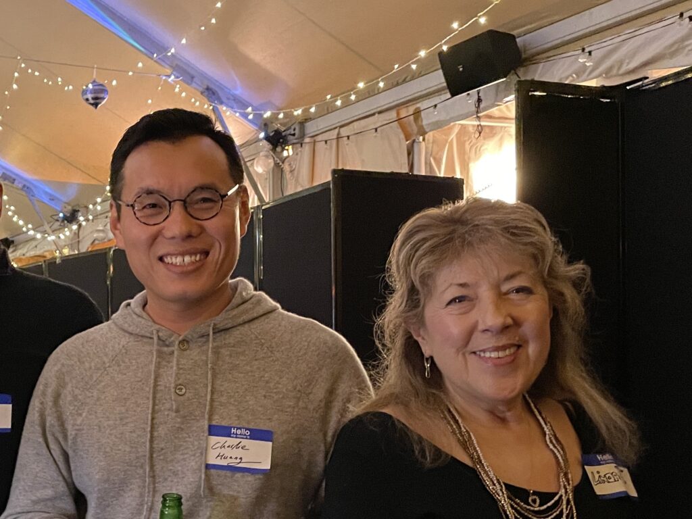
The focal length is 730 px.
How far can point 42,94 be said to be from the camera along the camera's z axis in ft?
18.1

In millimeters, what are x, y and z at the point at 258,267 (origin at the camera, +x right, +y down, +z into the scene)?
(-341, 33, 2828)

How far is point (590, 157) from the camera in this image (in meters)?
1.89

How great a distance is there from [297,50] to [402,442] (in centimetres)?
327

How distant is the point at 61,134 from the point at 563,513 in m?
5.85

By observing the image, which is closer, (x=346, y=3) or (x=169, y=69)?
(x=346, y=3)

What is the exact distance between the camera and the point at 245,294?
1.39 metres

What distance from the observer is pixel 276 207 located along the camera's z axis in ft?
8.84

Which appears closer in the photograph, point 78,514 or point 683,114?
point 78,514

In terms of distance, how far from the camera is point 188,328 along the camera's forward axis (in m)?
1.33

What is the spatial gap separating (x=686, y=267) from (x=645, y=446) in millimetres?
463

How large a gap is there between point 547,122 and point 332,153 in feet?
9.41

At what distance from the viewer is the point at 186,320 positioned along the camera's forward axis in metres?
1.33

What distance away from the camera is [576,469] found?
1.28 metres

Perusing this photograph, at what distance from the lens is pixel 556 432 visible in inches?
52.6

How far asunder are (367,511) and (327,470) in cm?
10

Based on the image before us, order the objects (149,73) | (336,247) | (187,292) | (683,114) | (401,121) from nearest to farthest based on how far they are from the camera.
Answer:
(187,292)
(683,114)
(336,247)
(401,121)
(149,73)

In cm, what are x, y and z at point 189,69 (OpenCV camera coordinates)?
(-100, -121, 462)

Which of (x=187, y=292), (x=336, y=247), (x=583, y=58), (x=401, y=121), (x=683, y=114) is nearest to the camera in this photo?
(x=187, y=292)

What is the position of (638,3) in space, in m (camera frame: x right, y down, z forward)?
(1.13, -0.99, 2.81)

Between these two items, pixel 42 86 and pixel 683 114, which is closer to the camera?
pixel 683 114

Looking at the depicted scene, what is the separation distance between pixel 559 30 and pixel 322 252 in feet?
5.17

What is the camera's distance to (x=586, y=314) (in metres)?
1.90
